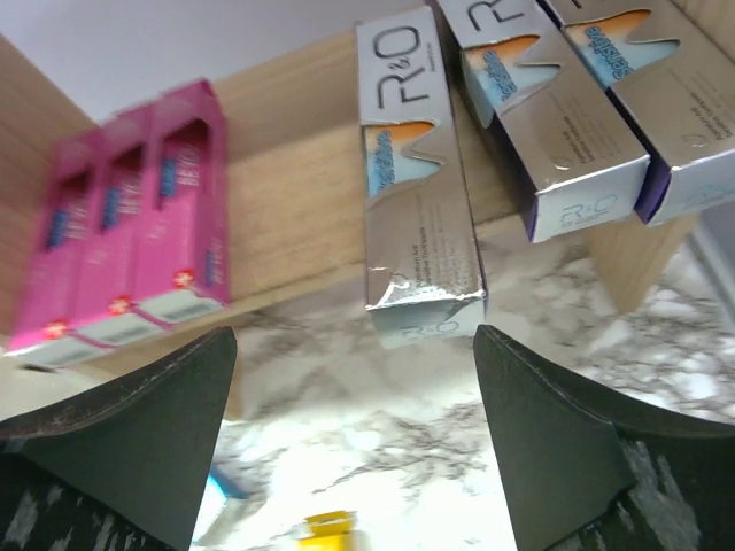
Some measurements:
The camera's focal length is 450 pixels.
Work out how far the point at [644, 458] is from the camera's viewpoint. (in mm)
That's 56 millimeters.
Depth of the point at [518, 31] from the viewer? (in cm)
Around 23.1 centimeters.
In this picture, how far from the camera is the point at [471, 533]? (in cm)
It's 35.7 centimeters away.
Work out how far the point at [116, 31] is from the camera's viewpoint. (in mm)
I'd estimate 453 millimeters.
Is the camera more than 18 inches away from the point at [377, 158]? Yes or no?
No.
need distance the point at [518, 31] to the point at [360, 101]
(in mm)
That's roughly 89 millimeters.
